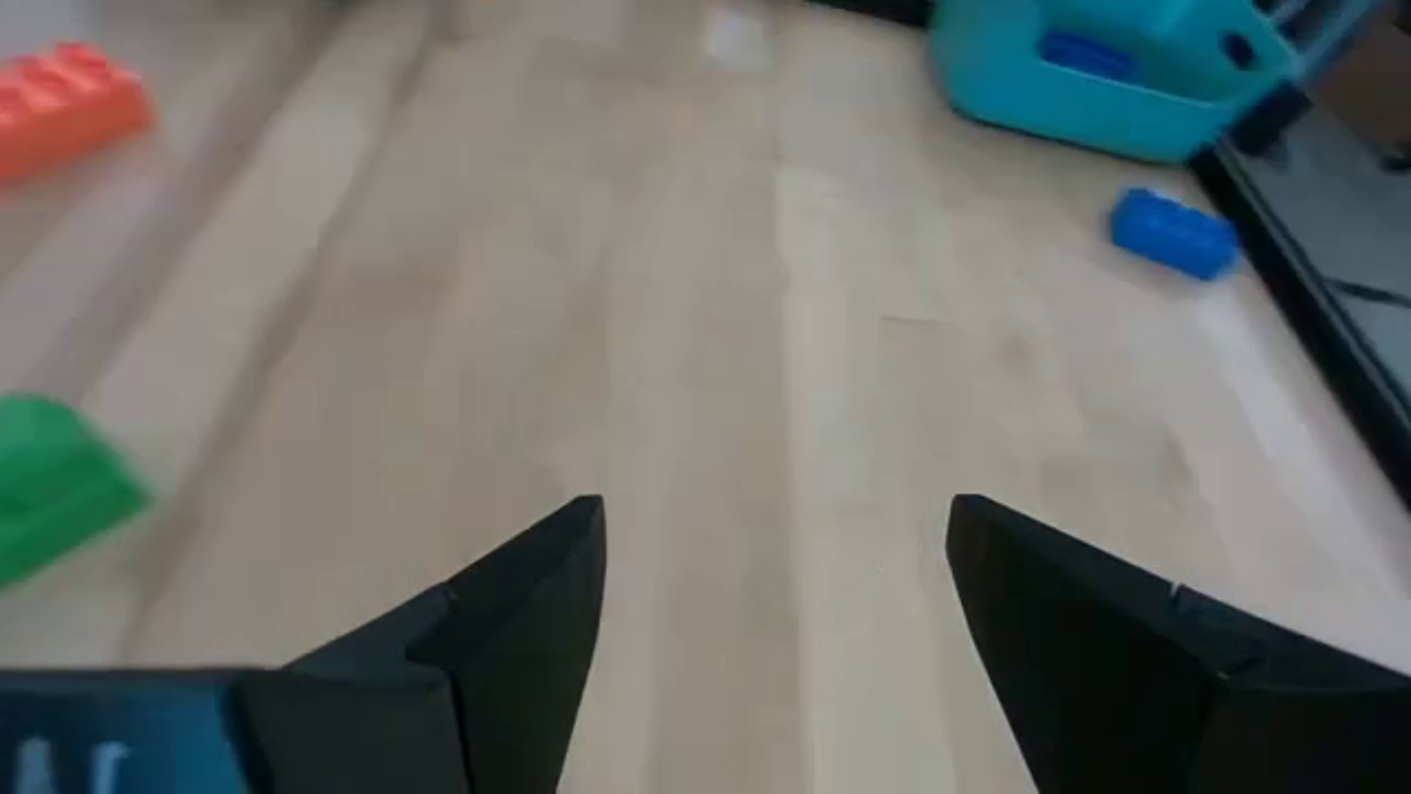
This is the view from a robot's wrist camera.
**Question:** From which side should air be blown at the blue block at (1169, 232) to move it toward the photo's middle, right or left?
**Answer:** right

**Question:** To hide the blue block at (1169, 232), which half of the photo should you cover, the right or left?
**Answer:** right

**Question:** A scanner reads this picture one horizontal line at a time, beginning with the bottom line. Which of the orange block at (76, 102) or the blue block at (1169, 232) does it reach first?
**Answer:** the blue block

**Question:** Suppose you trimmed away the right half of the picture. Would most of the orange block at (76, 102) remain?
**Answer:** yes

